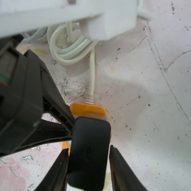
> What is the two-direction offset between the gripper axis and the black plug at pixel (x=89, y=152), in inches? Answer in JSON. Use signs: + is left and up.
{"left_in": 0.0, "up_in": 0.5}
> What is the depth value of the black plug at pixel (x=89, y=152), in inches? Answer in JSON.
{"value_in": 3.2}
